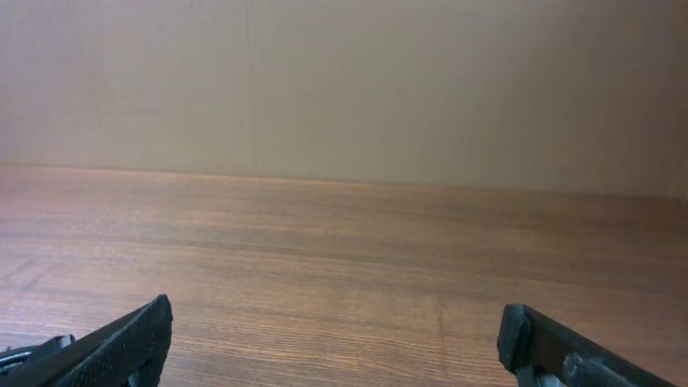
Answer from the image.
Find the depth of the spot at pixel (231, 315). Use cm. Reply in plain English. -> The camera is 34.3 centimeters from the spot at pixel (231, 315).
Length of the straight line joining the spot at pixel (26, 112) and the spot at pixel (542, 46) in cm? Reply in plain English. -> They're about 90.3 centimeters apart.
Please report the distance between the lens and the spot at pixel (198, 200). Use cm. Reply in plain English. -> Approximately 56.3 centimeters.
